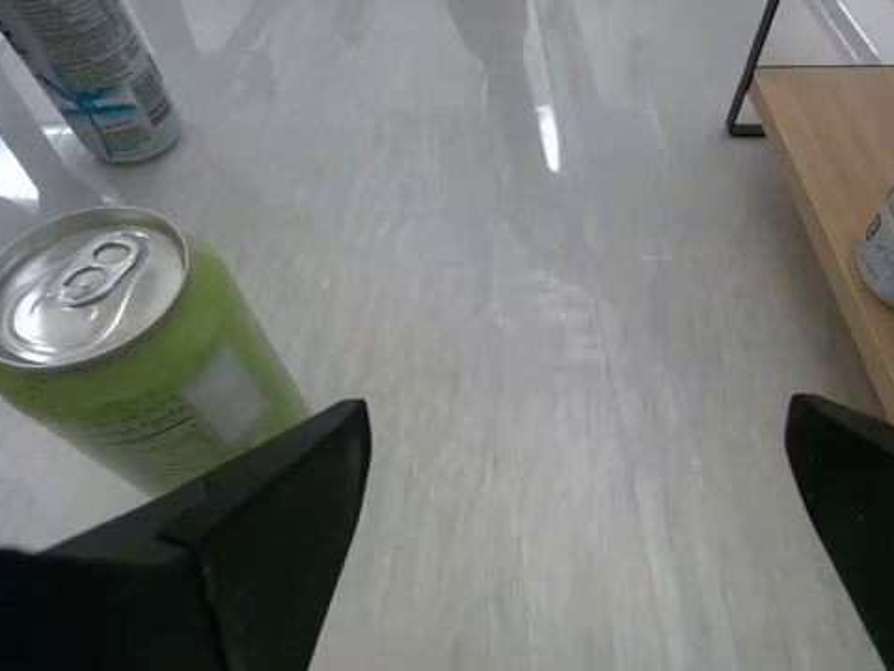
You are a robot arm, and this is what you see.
The remaining forward travel before the fingers are even with the green can near (105, 355) is 1.7 inches.
Measured left/right from the fingertips, the green can near (105, 355) sits 4.6 inches left.
